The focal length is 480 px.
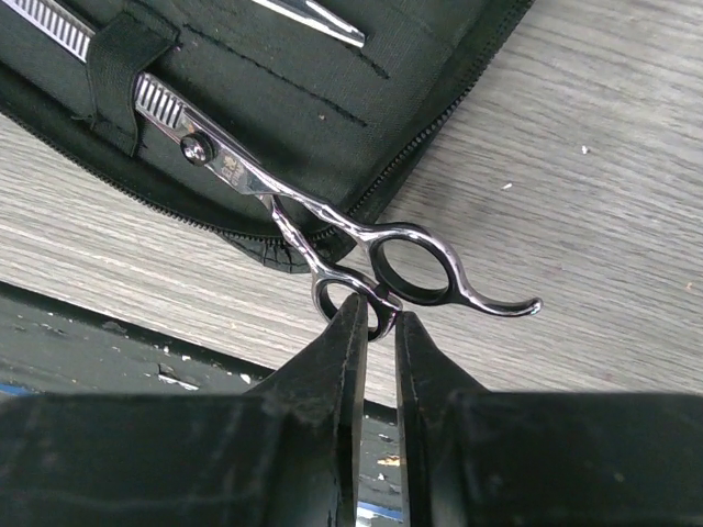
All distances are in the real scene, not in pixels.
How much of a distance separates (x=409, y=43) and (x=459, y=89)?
0.058 feet

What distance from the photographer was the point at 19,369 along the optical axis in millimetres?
242

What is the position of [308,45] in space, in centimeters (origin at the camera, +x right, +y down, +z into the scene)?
(-1.1, -5.9, 12.9)

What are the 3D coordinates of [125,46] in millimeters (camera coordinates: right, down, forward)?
(-63, -61, 139)

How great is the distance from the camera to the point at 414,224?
0.142m

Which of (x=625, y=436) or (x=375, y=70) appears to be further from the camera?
(x=375, y=70)

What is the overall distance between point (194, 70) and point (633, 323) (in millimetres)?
160

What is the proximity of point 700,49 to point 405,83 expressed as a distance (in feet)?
0.245

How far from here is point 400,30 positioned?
12.2 cm

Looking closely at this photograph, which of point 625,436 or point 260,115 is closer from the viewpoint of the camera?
point 625,436

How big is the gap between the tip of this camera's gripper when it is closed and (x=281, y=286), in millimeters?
49

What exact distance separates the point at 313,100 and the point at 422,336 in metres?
0.073

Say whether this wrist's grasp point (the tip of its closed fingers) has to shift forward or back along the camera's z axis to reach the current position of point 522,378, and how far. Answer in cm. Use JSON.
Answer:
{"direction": "forward", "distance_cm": 2.7}

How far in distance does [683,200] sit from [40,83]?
0.654ft

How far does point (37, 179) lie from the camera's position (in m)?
0.181

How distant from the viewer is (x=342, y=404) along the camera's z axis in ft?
0.245

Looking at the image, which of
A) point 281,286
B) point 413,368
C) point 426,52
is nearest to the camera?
point 413,368

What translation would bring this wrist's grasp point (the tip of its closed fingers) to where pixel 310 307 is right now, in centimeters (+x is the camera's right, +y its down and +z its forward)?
(-2.6, -0.1, 3.3)

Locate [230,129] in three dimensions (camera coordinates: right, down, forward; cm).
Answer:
(-3.6, -4.1, 14.7)

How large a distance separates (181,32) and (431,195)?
3.32 inches

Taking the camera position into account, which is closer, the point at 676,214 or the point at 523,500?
the point at 523,500

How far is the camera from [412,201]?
151 mm

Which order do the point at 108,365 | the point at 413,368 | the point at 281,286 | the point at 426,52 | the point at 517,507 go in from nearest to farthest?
the point at 517,507 < the point at 413,368 < the point at 426,52 < the point at 281,286 < the point at 108,365

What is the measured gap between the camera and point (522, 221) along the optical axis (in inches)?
5.70

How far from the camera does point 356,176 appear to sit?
0.474 feet

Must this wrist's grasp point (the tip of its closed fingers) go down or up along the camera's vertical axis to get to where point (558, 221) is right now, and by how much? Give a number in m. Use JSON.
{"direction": "up", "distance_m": 0.031}

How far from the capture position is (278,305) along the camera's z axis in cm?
18.5
